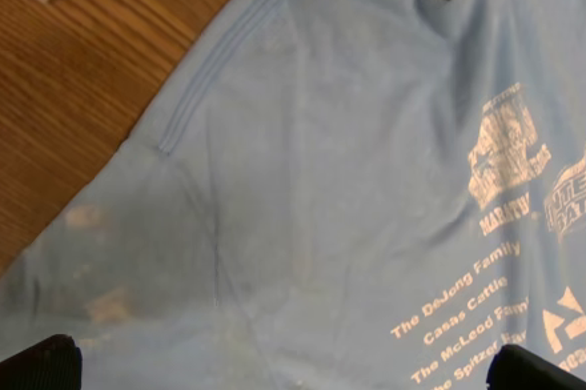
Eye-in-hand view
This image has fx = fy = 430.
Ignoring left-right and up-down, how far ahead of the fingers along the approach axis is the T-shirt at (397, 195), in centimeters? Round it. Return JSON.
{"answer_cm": 18}
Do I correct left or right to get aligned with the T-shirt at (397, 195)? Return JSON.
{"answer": "right"}
